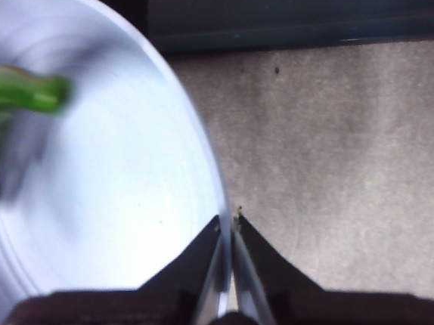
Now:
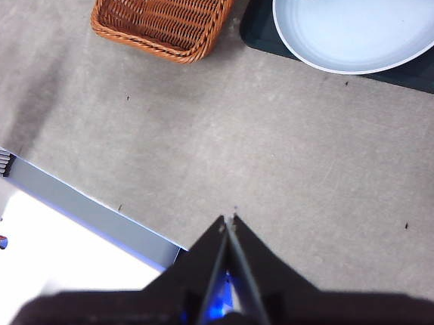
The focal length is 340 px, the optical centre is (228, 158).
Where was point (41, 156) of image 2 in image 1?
out of view
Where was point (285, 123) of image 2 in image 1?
hidden
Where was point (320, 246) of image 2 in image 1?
out of view
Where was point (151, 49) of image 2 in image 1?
out of view
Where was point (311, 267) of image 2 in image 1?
out of view
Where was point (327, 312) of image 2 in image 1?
on the gripper
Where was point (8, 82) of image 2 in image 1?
out of view
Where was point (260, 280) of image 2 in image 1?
on the gripper
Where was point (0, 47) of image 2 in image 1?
out of view
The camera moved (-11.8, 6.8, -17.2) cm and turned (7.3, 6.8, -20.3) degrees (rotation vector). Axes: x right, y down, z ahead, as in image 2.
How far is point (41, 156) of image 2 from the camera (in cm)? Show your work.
Same point in image 1: out of view, so can't triangulate
Depth: about 53.3 cm
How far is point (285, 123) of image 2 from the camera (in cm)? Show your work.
Same point in image 1: hidden, so can't triangulate
Depth: about 40.6 cm
